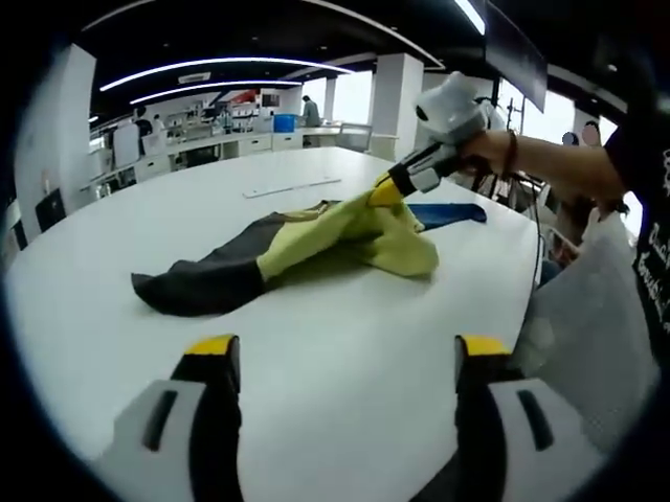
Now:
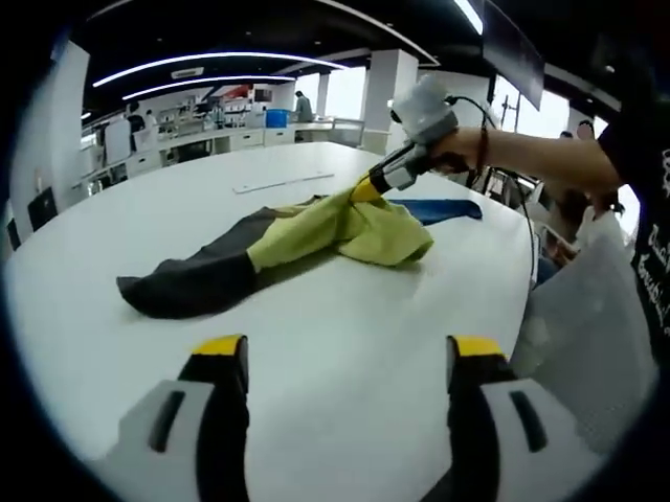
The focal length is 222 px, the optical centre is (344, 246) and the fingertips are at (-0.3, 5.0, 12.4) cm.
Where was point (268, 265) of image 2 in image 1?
[279, 268]
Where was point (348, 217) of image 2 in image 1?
[361, 222]
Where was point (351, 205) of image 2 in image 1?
[368, 209]
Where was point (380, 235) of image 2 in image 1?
[389, 241]
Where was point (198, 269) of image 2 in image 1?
[211, 271]
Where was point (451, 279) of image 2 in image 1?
[455, 283]
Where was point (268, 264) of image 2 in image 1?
[279, 267]
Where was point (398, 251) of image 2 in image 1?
[405, 257]
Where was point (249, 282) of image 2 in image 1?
[259, 284]
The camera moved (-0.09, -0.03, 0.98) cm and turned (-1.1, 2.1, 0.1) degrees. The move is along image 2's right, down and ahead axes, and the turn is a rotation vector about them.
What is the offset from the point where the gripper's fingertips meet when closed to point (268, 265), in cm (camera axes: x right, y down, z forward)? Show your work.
Same point in image 1: (279, 268)
Lens distortion: small
Corrected for the turn = (279, 268) rotated by (1.1, -2.1, -0.1) degrees = (270, 264)
Shift in x = 270 - 268 = 2 px, too small to triangulate
Estimated depth ≈ 24.1 cm
Right of the camera ≈ -8.6 cm
Down from the camera ≈ 2.1 cm
Offset = (right, down, depth) - fingertips = (-8.6, 2.1, 24.1) - (-0.3, 5.0, 12.4) = (-8.3, -2.9, 11.7) cm
Is that point where the fingertips would close? no
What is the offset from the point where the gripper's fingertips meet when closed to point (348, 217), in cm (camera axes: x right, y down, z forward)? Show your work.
Same point in image 1: (361, 222)
Lens distortion: small
Corrected for the turn = (361, 222) rotated by (1.1, -2.1, -0.1) degrees = (353, 218)
Shift in x = 353 - 348 = 5 px, too small to triangulate
Estimated depth ≈ 30.3 cm
Right of the camera = (x - centre x) · depth / focal length = (348 - 344) · 30.3 / 222 = 0.5 cm
Down from the camera = (y - centre y) · depth / focal length = (217 - 246) · 30.3 / 222 = -4.0 cm
Offset = (right, down, depth) - fingertips = (0.5, -4.0, 30.3) - (-0.3, 5.0, 12.4) = (0.8, -9.0, 17.9) cm
Is that point where the fingertips would close? no
